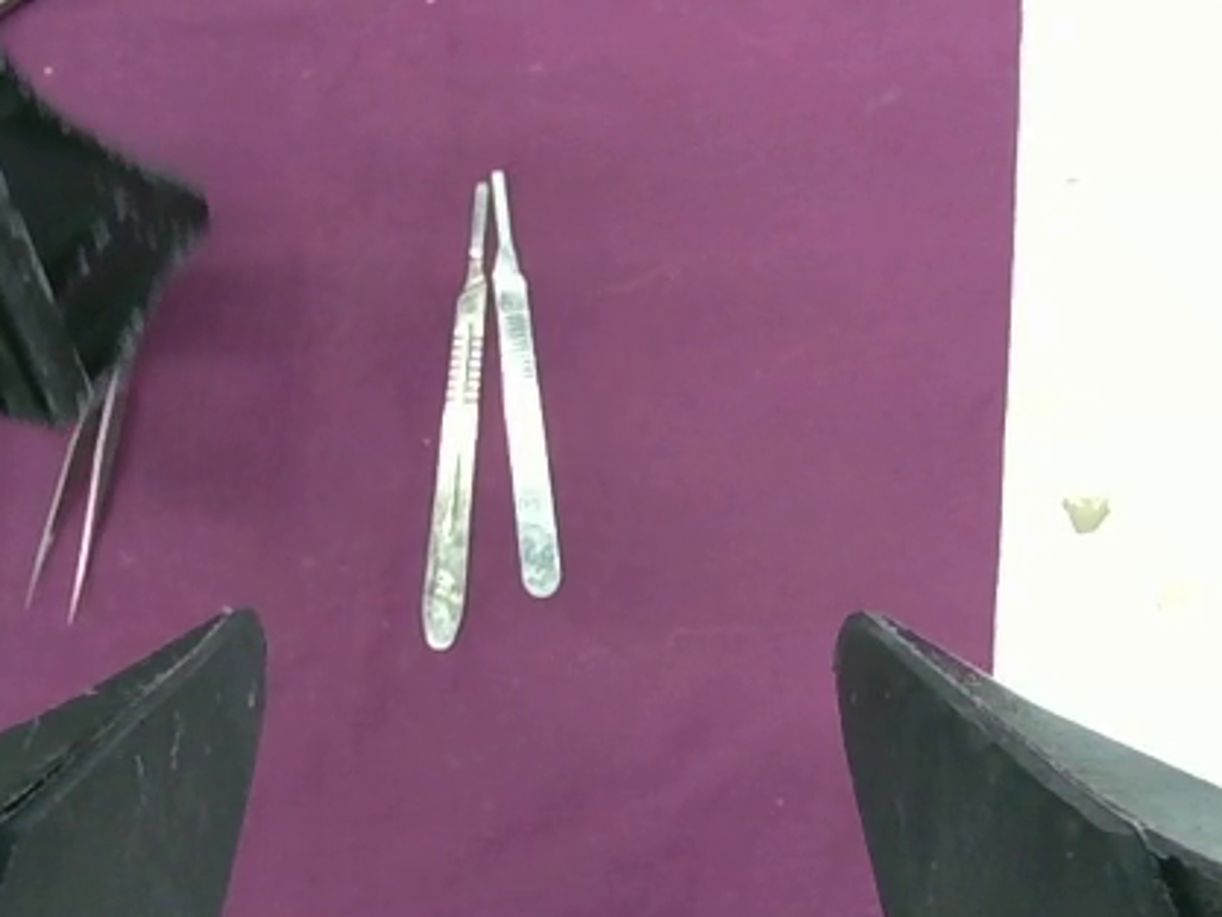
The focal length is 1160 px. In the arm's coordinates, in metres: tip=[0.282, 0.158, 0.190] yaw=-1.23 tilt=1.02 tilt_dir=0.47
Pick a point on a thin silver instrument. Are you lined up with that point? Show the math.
Thin silver instrument: at (449, 552)
Where the gripper would land if lowered vertically: (687, 650)
Error right in the image ≈ -0.067 m
Error up in the image ≈ 0.028 m
Image right, in the arm's axes = (cos(yaw), sin(yaw)) = (cos(-1.23), sin(-1.23)) = (0.334, -0.942)
Image up, in the arm's axes = (-sin(yaw), cos(yaw)) = (0.942, 0.334)
Move = error right × image right + error up × image up = -0.067 × (0.334, -0.942) + 0.028 × (0.942, 0.334) = (0.004, 0.072) m
Target = tip + move = (0.282, 0.158) + (0.004, 0.072) = (0.286, 0.230) m
Distance to move = √(0.004² + 0.072²) = 0.072 m
Lined up (within 0.02 m)? 0.072 ≥ 0.02, so no
